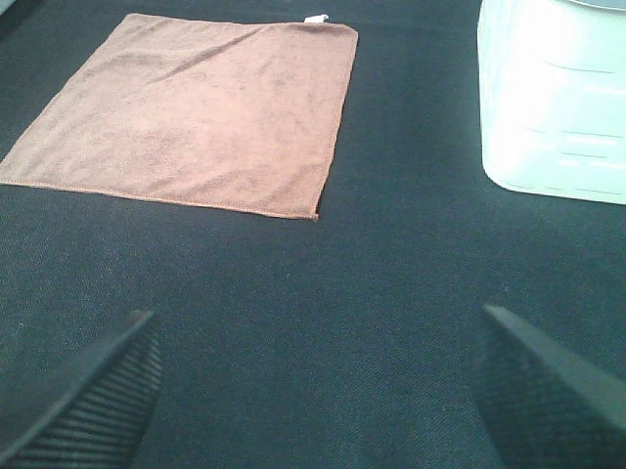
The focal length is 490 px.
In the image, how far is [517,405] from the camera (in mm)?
97

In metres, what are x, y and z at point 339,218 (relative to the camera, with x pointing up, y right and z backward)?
(-0.001, 0.025, -0.450)

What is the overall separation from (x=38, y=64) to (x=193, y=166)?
278 millimetres

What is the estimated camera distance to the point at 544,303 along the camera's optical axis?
39.2 centimetres

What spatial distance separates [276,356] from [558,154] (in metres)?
0.29

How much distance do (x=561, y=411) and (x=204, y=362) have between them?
317 millimetres

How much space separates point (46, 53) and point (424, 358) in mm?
581

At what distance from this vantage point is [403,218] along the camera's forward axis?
0.45 m

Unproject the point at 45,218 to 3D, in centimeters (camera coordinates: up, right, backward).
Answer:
(-0.1, -24.6, -45.3)

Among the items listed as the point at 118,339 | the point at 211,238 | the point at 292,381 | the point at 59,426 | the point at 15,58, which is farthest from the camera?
the point at 15,58

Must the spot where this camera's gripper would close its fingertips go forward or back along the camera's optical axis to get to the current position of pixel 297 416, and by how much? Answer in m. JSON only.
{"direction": "forward", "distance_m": 0.219}

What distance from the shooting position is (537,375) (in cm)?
9.0

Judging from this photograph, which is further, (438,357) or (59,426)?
(438,357)

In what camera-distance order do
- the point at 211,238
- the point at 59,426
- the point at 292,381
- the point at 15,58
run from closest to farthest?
1. the point at 59,426
2. the point at 292,381
3. the point at 211,238
4. the point at 15,58

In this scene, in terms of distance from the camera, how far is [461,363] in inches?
14.24

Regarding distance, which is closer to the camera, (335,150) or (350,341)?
(350,341)

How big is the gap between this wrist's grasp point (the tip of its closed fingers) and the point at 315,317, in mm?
271

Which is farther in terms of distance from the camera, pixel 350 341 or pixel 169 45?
pixel 169 45

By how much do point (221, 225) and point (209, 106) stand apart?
17.3 centimetres

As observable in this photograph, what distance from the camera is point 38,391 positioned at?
82 millimetres

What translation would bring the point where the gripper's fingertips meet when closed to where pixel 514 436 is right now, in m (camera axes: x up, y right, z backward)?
(-0.013, 0.040, 0.021)

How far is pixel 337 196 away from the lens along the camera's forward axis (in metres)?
0.47

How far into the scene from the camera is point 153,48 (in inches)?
24.73

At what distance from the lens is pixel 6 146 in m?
0.52

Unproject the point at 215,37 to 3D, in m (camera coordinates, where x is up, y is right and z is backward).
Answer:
(0.236, -0.127, -0.643)

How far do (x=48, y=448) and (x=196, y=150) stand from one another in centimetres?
45.7

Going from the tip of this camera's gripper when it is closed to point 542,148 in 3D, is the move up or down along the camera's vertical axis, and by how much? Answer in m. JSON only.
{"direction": "up", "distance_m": 0.090}
